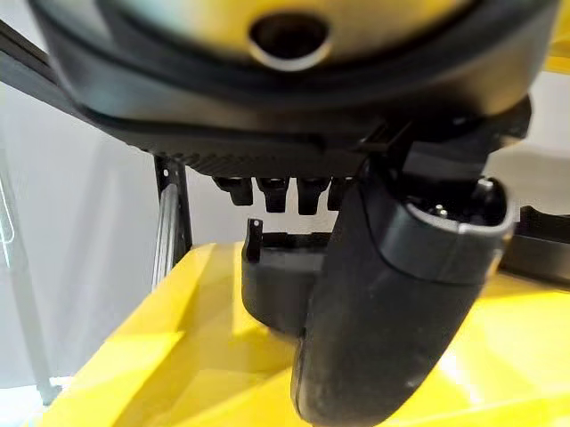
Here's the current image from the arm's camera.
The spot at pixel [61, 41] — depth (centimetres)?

The depth is 4.3 centimetres.

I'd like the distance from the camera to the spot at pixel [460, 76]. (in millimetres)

47 millimetres, roughly.

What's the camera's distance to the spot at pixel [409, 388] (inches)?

Looks like 3.0 inches.

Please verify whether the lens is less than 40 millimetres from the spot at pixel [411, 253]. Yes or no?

no

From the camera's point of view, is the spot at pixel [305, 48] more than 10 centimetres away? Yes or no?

no

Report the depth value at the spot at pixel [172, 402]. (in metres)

Around 0.108 metres.

